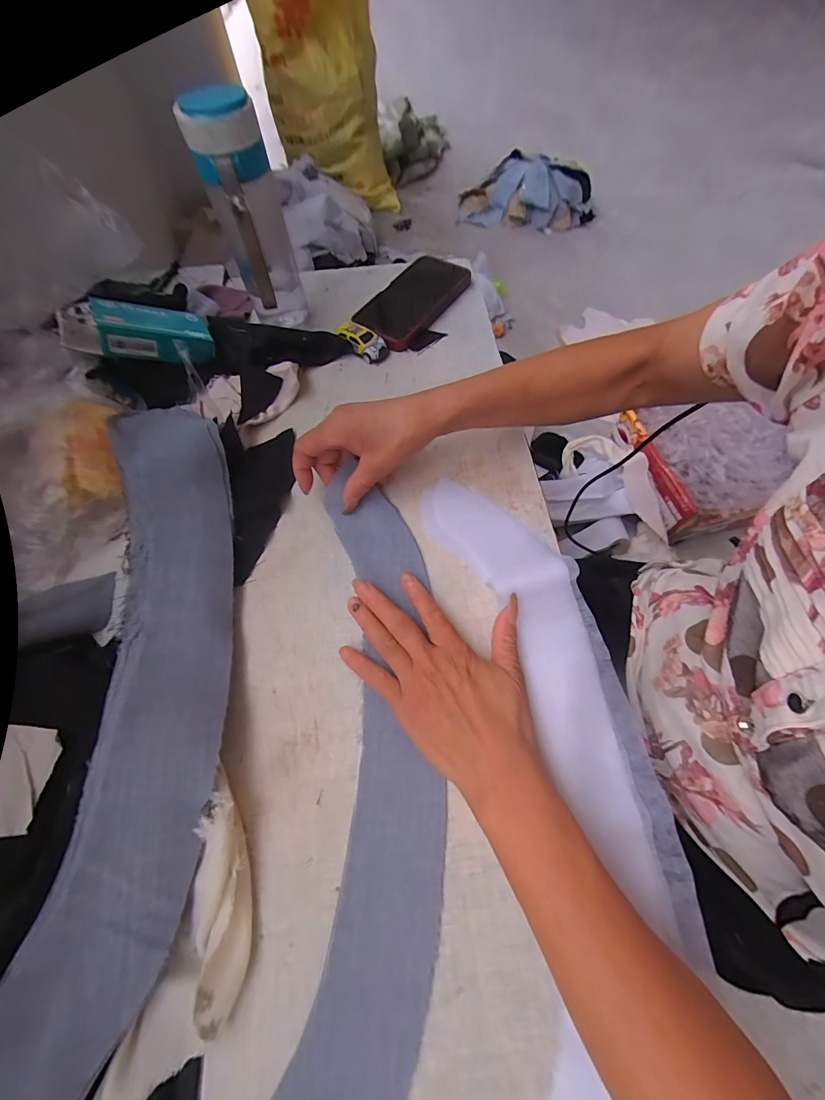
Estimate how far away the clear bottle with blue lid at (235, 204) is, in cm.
37.2
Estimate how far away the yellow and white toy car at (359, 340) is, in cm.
42.4
